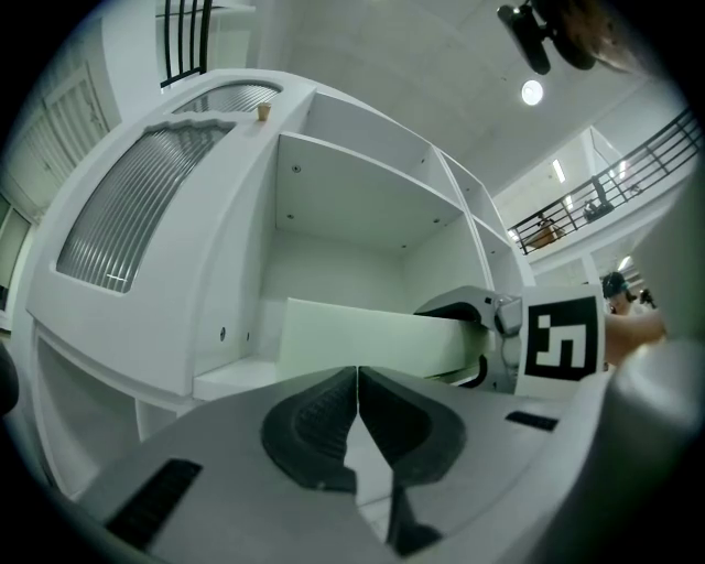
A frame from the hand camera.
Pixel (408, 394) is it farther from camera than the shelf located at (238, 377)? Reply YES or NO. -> NO
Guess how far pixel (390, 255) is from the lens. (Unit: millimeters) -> Roughly 498 millimeters from the viewpoint.
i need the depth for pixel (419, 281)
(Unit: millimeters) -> Looks like 432 millimeters.
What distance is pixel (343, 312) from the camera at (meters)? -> About 0.125 meters from the camera.
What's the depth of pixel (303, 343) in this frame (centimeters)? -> Roughly 11.2 centimeters from the viewpoint.
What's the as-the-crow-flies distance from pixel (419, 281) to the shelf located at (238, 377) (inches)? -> The distance is about 16.9 inches.
